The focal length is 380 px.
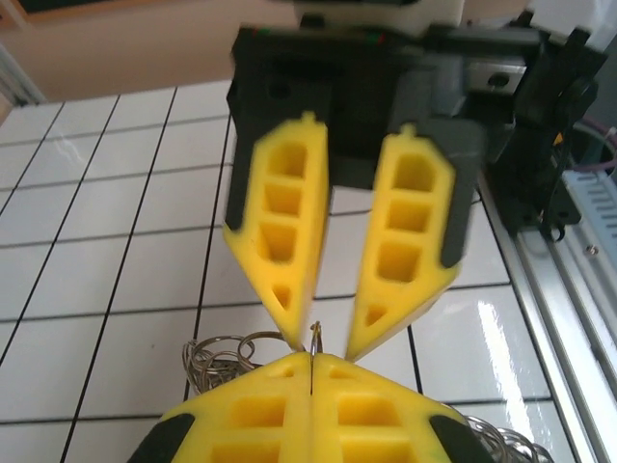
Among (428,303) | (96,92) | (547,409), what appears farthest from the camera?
(96,92)

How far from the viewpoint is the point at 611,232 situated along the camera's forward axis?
1.195 ft

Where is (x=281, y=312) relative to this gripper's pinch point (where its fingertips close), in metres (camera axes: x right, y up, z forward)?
(-0.008, 0.013, 0.010)

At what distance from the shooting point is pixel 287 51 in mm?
117

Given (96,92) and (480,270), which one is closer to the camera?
(480,270)

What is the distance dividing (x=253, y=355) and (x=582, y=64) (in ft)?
1.20

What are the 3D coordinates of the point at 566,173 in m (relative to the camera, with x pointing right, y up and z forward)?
(0.284, 0.066, 0.414)

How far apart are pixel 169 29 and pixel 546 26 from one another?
1.807 ft

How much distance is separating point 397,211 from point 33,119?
72.8 cm

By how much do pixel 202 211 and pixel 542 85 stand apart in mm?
362

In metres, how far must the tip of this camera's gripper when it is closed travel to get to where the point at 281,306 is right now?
0.02

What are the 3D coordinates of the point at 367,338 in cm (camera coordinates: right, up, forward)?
(1.6, -2.7, 10.0)

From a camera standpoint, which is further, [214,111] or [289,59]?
[214,111]

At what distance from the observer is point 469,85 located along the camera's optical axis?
124mm

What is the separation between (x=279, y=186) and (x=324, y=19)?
67mm

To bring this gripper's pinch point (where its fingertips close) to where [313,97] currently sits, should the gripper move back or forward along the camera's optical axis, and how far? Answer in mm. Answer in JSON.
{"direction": "forward", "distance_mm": 21}

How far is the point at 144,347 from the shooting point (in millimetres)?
363

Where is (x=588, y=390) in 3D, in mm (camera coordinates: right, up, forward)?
(218, -121, 292)

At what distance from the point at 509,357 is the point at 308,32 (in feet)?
1.00

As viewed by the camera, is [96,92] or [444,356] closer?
[444,356]

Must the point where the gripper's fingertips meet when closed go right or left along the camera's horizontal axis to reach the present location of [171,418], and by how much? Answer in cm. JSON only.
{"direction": "left", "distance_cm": 2.4}

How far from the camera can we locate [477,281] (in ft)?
1.17

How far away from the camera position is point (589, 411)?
28.4 centimetres

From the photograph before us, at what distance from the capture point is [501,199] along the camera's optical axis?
1.296 ft

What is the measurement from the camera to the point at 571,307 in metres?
0.33

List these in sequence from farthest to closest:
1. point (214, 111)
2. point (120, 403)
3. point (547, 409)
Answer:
point (214, 111) → point (120, 403) → point (547, 409)

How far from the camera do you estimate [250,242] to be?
0.11 metres
